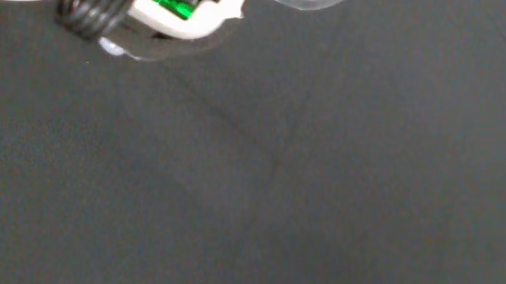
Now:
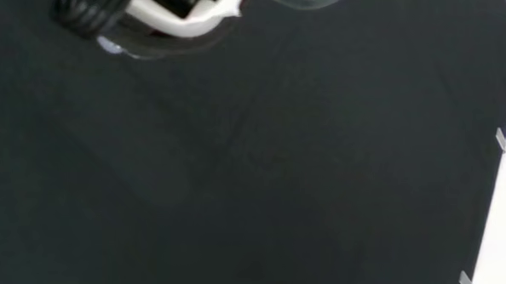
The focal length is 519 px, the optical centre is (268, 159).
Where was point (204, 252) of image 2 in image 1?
[276, 259]
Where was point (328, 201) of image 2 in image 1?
[400, 193]
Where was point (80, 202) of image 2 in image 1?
[147, 220]
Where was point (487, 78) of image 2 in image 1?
out of view
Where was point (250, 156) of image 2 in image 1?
[311, 156]
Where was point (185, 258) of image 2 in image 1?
[257, 266]
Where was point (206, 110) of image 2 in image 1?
[261, 114]
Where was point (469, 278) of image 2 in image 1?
out of view
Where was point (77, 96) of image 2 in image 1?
[133, 115]
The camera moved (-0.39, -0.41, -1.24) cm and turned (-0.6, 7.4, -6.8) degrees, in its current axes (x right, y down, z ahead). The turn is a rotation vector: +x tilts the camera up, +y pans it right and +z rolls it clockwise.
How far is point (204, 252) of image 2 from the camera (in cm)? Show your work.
Match in image 1: (276, 259)
Lens distortion: small
With the camera's turn undone = (276, 259) rotated by (0.6, -7.4, 6.8) degrees = (197, 250)
Shift in x = 197 − 204 = -7 px, too small to triangulate
Depth by eye ≈ 39.1 cm
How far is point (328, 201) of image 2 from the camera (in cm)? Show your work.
Match in image 1: (400, 193)
Lens distortion: small
With the camera's turn undone = (400, 193) rotated by (0.6, -7.4, 6.8) degrees = (326, 198)
Shift in y = 198 − 201 = -3 px, too small to triangulate
Depth by eye ≈ 51.2 cm
